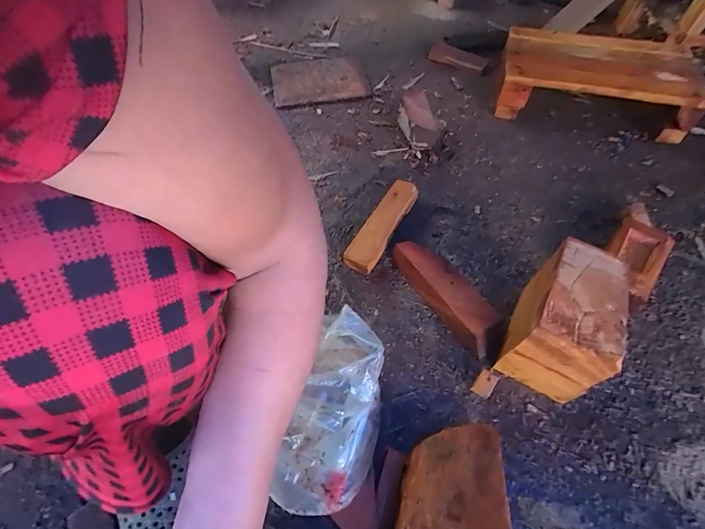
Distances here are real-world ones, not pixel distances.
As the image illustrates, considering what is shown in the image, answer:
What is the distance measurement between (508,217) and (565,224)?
0.104 meters

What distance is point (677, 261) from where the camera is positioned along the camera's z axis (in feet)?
2.015

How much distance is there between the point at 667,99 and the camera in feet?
2.427

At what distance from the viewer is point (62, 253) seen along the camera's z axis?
117 mm

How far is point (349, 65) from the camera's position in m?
0.978

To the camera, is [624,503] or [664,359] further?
[664,359]

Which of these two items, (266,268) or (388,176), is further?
(388,176)

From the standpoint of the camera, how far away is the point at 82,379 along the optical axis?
12.7 centimetres

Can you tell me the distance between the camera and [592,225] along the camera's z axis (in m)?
0.655

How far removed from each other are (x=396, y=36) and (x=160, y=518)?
1.249m

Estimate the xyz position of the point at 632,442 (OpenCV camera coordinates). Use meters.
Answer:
(0.345, 0.219, 0.455)

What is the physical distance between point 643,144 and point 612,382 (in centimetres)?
57.8

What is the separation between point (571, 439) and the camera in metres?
0.455

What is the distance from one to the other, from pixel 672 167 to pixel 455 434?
0.745 metres

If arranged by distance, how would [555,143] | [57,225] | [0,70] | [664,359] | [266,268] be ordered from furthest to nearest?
[555,143], [664,359], [266,268], [57,225], [0,70]

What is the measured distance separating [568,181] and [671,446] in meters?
0.477

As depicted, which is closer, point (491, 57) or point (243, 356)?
point (243, 356)

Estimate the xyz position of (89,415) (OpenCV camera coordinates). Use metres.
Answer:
(-0.100, 0.057, 0.140)

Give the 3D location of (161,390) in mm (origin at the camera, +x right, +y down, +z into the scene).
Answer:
(-82, 54, 159)

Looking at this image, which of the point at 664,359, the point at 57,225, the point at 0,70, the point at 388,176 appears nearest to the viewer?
the point at 0,70

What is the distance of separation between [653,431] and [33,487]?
0.750 metres

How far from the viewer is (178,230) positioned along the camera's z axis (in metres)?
0.148

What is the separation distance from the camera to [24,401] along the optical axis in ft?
0.409
